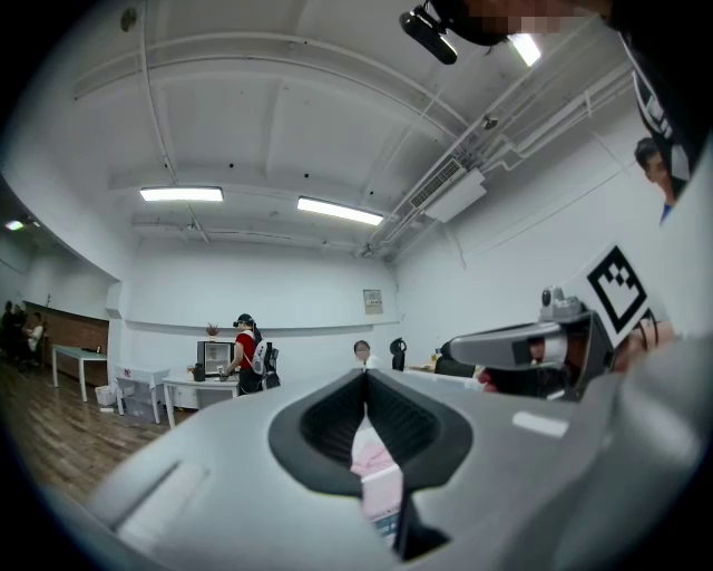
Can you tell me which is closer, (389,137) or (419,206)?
(389,137)

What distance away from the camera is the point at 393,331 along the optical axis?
360.1 cm

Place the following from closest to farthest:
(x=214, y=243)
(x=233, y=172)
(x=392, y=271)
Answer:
(x=233, y=172) → (x=214, y=243) → (x=392, y=271)

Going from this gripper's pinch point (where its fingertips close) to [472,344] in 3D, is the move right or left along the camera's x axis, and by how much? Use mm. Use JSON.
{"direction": "right", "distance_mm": 96}

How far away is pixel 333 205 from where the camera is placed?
6.459ft

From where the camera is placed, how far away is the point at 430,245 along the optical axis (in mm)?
3065

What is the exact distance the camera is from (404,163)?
2058mm

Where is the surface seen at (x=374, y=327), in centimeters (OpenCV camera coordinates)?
(27.4, 90.1, 344.3)

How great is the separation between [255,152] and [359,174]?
1.446 metres

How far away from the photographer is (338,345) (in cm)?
303.0

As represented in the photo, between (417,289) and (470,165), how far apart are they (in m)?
2.350

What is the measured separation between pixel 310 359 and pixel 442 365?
224.8 centimetres

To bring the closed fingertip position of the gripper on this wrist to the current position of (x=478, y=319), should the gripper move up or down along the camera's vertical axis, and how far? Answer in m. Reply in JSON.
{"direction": "down", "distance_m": 0.470}

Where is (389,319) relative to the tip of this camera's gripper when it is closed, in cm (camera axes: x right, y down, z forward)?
(59.6, 71.8, 349.3)

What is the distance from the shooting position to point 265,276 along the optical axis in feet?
9.085

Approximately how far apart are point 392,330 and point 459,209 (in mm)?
2696

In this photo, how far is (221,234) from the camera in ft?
7.878

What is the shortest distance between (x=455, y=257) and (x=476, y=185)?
1.177 m

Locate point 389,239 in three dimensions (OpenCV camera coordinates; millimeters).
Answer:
(544, -894, 3227)

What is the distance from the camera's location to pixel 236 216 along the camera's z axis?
2393 mm

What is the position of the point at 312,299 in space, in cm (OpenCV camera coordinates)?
(-91.6, 28.0, 303.5)

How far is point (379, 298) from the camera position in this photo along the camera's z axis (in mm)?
3650

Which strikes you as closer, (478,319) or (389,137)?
(389,137)

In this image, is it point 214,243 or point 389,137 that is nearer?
point 389,137

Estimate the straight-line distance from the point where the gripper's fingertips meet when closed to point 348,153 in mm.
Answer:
2500

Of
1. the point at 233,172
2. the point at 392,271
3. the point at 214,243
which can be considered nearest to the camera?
the point at 233,172

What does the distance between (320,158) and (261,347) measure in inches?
97.80
